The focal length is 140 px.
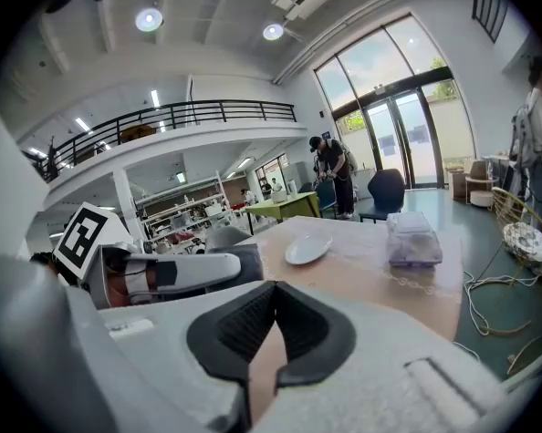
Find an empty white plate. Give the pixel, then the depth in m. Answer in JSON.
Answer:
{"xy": [307, 249], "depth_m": 0.382}

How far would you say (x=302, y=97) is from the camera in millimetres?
3626

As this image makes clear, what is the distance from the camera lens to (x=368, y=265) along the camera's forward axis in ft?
0.81

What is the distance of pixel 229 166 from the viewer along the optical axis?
4.97 m

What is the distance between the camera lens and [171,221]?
2589 millimetres

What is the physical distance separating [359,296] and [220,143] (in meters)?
3.59

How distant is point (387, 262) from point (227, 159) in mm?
4992

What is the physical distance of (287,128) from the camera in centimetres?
380.1

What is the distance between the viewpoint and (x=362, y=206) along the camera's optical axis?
109.60 inches

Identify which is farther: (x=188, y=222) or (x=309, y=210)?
(x=188, y=222)

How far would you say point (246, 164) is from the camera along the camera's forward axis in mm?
5070

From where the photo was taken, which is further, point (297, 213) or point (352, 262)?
point (297, 213)

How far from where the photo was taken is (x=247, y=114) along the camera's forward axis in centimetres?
333.0

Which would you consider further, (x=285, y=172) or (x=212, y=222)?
(x=285, y=172)

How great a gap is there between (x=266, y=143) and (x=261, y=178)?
1358 mm

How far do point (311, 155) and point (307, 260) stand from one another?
4.77 metres

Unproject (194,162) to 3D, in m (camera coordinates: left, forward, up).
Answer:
(2.300, 3.699, 1.597)

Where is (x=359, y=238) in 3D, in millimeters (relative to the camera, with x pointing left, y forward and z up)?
(-255, 352, -65)

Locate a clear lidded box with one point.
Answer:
(412,238)
